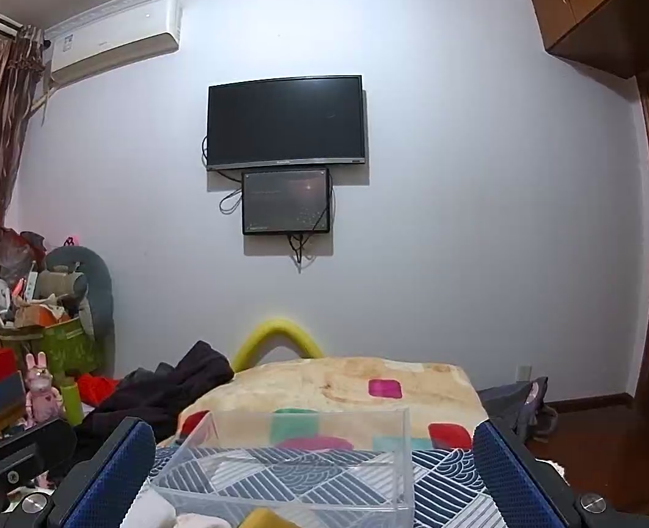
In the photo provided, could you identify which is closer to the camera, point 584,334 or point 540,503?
point 540,503

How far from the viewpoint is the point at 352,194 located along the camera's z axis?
5.649 feet

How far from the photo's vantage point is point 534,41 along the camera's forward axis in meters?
1.627

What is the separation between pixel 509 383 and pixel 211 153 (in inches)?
74.22

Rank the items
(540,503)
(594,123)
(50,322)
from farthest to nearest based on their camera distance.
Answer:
(594,123) → (50,322) → (540,503)

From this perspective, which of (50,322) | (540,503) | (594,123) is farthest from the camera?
(594,123)

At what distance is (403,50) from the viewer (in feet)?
5.466

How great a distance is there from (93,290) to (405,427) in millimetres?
1785

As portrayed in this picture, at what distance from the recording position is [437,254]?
172.5 cm

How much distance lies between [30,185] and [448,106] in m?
2.388

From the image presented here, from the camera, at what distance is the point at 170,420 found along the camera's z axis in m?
0.838

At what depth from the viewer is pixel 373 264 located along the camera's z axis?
5.702ft

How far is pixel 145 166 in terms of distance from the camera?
1.744m

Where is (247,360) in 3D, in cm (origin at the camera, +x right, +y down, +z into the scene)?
(-37.3, 45.7, 175.3)

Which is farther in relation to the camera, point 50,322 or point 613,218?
point 613,218

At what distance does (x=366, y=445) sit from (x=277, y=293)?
4.494ft

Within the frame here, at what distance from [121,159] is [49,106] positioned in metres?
0.764

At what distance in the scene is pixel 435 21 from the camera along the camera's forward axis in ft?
5.400

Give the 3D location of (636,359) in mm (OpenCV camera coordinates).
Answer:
(1924, 490, 1674)

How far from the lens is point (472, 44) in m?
1.647

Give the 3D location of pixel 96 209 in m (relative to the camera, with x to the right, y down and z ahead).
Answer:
(-1.213, -0.333, 1.763)

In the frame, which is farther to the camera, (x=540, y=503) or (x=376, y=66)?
(x=376, y=66)

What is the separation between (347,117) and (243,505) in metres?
1.626
